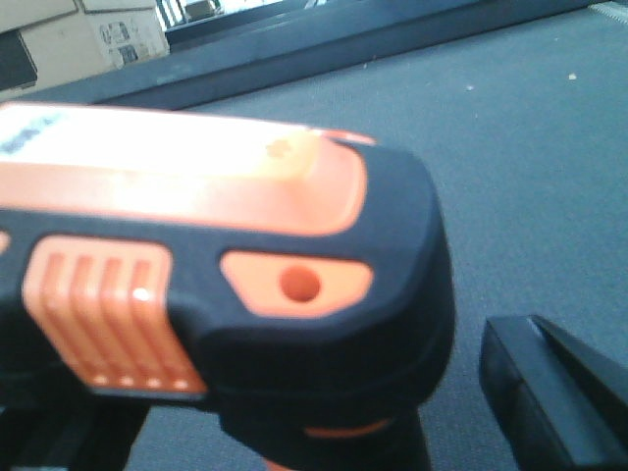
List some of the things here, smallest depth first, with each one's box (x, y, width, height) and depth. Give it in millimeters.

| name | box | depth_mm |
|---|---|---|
| orange and black drill | [0, 105, 454, 366] | 62 |
| cardboard box | [0, 0, 169, 101] | 682 |

